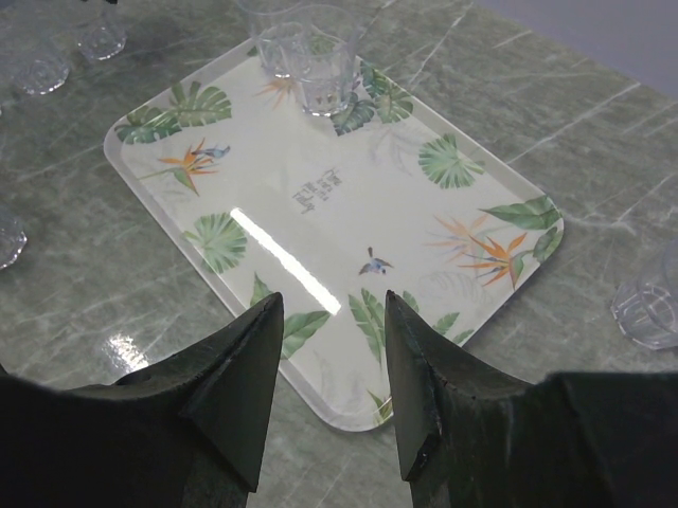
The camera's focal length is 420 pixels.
[INFO] the tray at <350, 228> forward distance from tips along the gripper's pointing direction: 20.8 centimeters
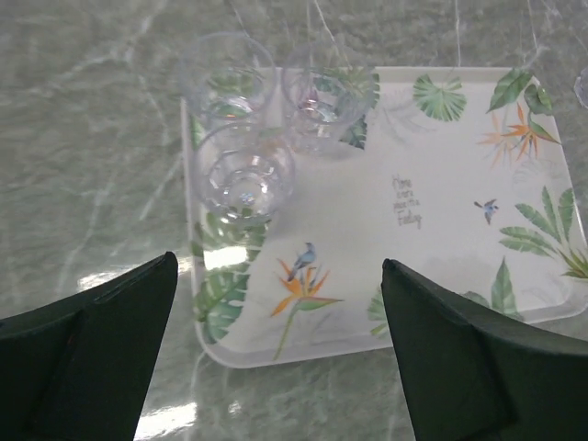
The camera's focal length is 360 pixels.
[INFO] the tray at <441, 239> forward distance from tips along the gripper's pointing direction: 16.1 centimeters
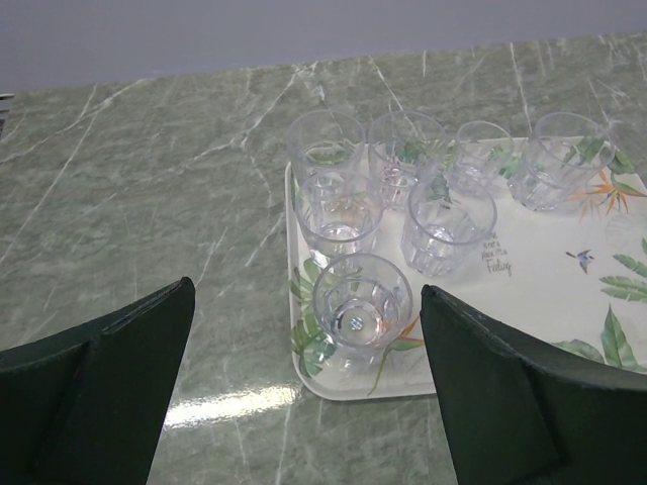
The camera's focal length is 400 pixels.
[INFO] the tray at <566, 293> forward distance from tips along the gripper's pointing direction: 15.5 centimeters
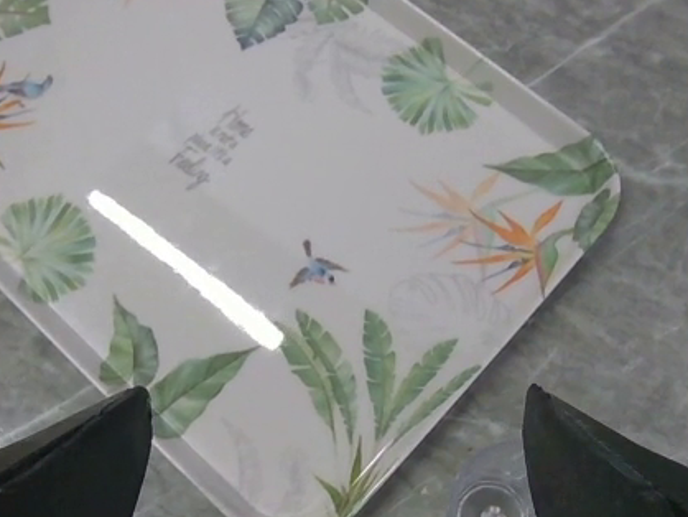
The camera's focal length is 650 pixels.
[INFO] the tray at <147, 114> forward distance from tips along the gripper's pointing direction: 28.0 centimeters
